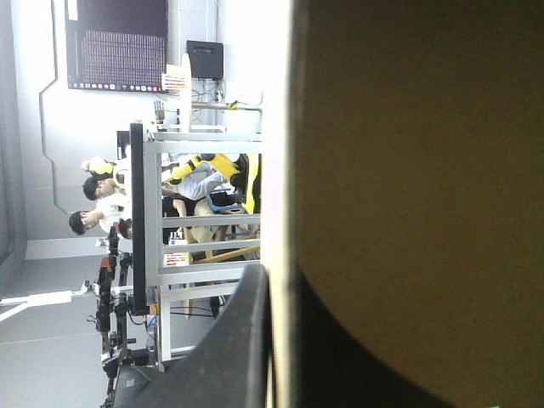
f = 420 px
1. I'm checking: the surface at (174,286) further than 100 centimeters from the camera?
Yep.
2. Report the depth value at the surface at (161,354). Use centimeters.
Somewhere near 193.7 centimeters.
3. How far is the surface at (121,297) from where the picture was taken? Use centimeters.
Looks like 208.6 centimeters.
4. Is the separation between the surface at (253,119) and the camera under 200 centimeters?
Nope.
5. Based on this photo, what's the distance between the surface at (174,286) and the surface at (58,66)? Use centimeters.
436.4 centimeters or so.
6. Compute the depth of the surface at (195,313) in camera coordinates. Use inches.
It's 122.3 inches away.
